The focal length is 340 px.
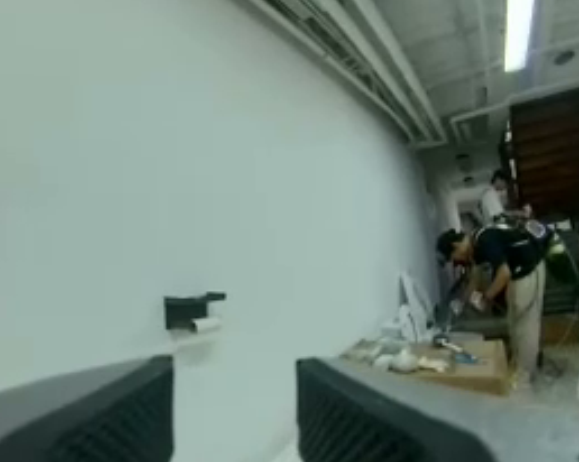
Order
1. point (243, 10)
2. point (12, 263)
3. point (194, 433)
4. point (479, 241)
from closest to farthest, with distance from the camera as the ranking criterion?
1. point (12, 263)
2. point (194, 433)
3. point (243, 10)
4. point (479, 241)

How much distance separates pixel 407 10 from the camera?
6.847ft

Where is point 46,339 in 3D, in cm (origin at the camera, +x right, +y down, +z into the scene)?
(-52.2, 25.3, 62.1)

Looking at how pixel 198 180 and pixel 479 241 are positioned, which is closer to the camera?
pixel 198 180

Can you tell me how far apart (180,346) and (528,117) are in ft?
15.783

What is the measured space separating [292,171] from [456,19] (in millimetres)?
1934

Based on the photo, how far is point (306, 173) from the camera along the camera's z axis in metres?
1.725

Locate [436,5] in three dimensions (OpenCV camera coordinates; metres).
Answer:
(1.098, -1.579, 2.042)

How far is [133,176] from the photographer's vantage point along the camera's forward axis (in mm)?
859

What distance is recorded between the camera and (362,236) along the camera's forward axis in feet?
7.642

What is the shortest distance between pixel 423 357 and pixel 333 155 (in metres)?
1.249

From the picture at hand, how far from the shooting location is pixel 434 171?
586.3cm

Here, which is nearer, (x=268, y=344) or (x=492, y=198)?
(x=268, y=344)

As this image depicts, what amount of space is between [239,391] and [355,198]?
1.543 m

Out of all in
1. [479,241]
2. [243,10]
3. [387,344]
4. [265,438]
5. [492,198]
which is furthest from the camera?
[492,198]

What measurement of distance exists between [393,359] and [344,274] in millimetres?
597

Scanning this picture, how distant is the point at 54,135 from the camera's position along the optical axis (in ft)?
2.203

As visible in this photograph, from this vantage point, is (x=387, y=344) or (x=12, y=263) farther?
(x=387, y=344)

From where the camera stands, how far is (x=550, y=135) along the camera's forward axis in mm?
3843

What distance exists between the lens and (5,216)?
1.865ft

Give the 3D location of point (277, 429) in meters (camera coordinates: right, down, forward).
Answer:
(-0.036, 0.800, 1.280)

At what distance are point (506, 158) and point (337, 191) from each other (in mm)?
4427

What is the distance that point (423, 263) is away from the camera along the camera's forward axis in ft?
13.449
